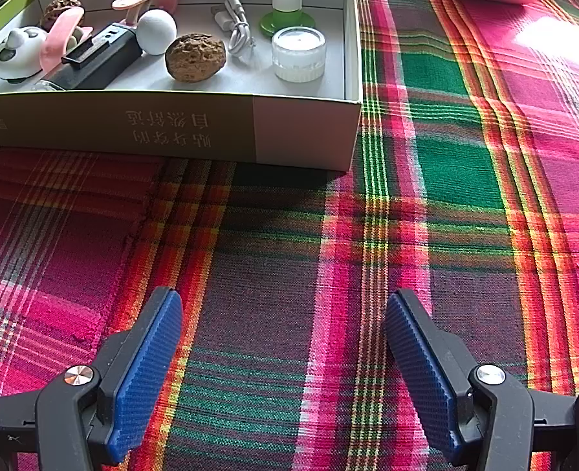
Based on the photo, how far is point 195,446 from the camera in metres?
0.10

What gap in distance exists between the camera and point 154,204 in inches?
5.83

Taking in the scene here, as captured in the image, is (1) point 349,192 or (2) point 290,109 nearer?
(2) point 290,109

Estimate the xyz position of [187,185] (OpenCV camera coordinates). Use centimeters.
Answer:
(-4.0, -1.9, 15.3)

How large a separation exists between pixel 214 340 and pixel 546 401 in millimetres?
96

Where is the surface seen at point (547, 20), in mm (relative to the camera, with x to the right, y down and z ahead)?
(236, -186, 264)

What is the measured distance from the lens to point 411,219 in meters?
0.15

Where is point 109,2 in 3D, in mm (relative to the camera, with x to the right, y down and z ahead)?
(-132, -167, 232)

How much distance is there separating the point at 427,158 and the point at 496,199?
0.04m

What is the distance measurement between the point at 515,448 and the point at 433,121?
0.501 feet

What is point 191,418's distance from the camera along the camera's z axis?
0.353 feet

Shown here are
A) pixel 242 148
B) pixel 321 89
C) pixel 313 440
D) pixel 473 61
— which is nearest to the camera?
pixel 313 440

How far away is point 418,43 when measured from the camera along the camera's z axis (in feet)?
0.71

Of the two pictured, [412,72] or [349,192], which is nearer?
[349,192]

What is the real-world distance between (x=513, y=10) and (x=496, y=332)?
0.30m

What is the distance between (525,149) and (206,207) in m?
0.15

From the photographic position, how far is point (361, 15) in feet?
0.77

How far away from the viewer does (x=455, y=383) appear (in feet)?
0.25

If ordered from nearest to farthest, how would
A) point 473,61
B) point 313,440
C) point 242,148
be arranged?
point 313,440 < point 242,148 < point 473,61

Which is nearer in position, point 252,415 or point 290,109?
point 252,415

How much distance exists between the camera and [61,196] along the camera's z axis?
14.9 cm

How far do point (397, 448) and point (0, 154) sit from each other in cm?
21.6

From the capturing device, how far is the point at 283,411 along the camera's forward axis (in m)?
0.11
